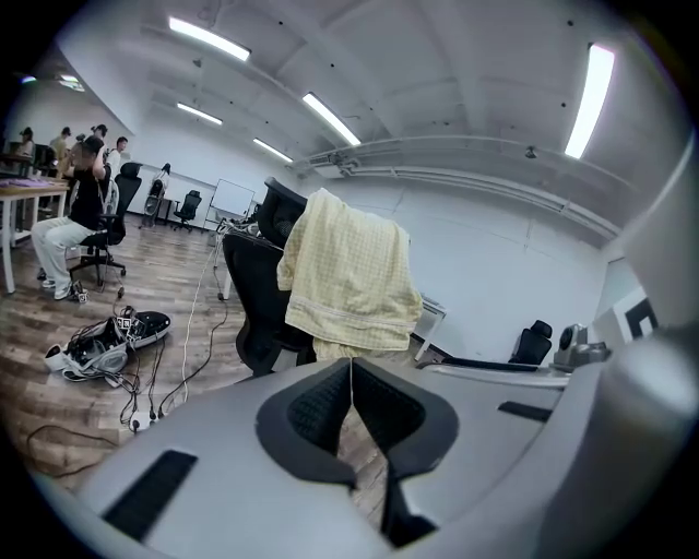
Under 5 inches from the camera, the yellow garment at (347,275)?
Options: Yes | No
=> No
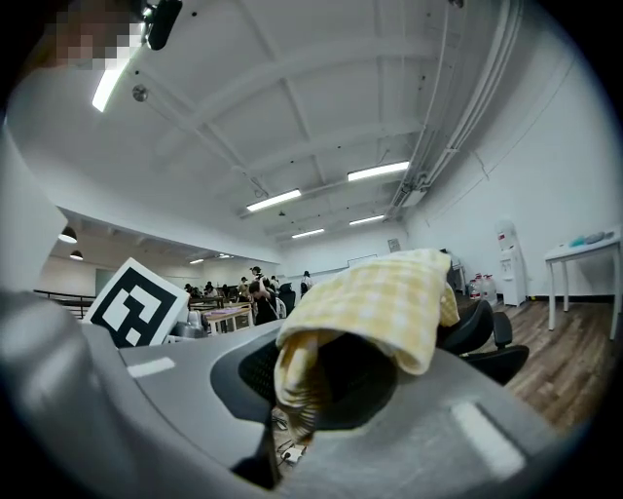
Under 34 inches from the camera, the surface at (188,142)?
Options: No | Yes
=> No
